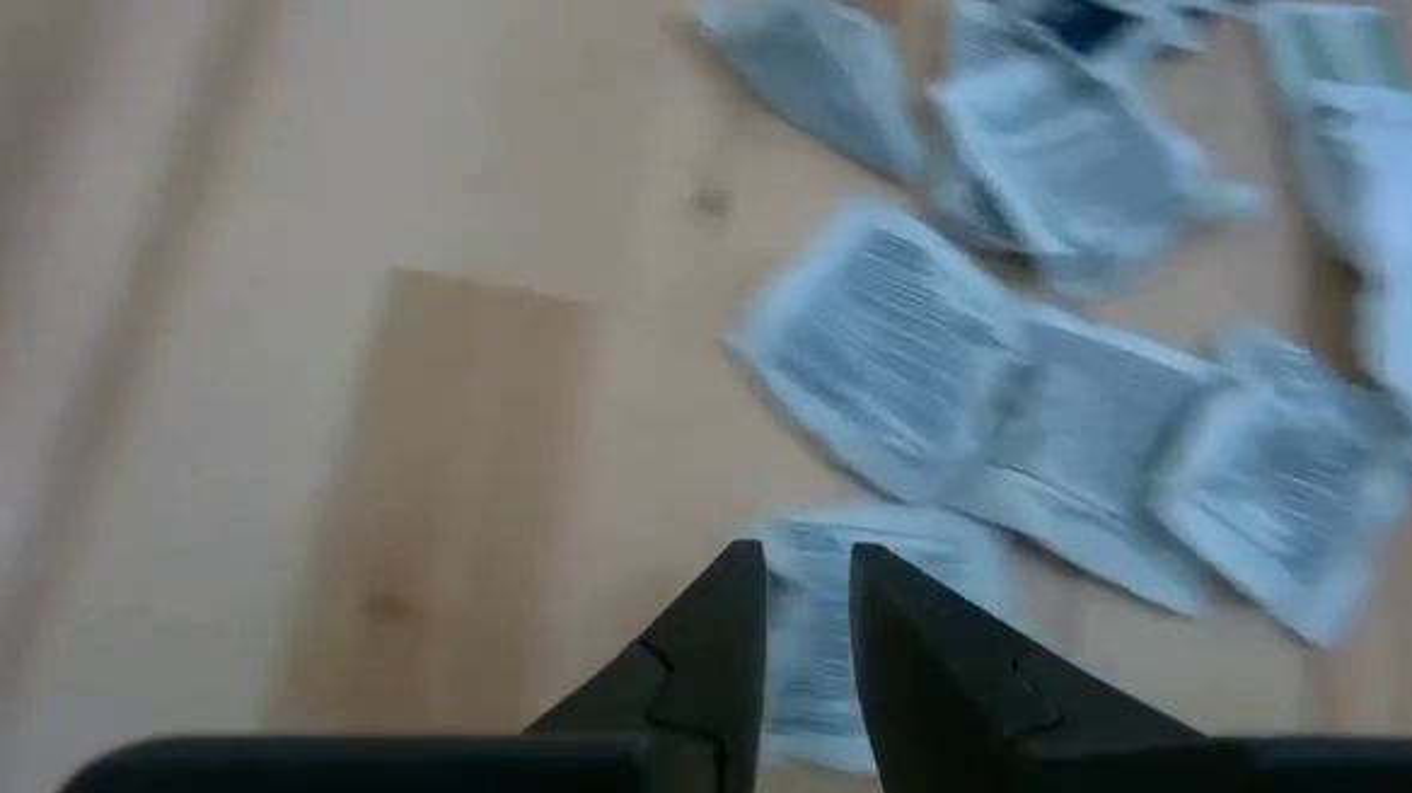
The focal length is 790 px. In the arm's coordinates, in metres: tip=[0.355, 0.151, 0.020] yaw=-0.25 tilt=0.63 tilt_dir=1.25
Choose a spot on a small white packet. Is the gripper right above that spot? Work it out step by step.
Small white packet: at (1289, 472)
Spot straight below the gripper: (786, 586)
Gap right in the picture ≈ 0.092 m
Gap up in the picture ≈ 0.021 m
Picture right, in the arm's axes = (cos(yaw), sin(yaw)) = (cos(-0.25), sin(-0.25)) = (0.969, -0.247)
Picture up, in the arm's axes = (-sin(yaw), cos(yaw)) = (0.247, 0.969)
Move = gap right × picture right + gap up × picture up = 0.092 × (0.969, -0.247) + 0.021 × (0.247, 0.969) = (0.094, -0.002) m
New position = tip + move = (0.355, 0.151) + (0.094, -0.002) = (0.449, 0.149) m
Length of the move = √(0.094² + (-0.002)²) = 0.094 m
Lined up (within 0.02 m)? 0.094 ≥ 0.02, so no
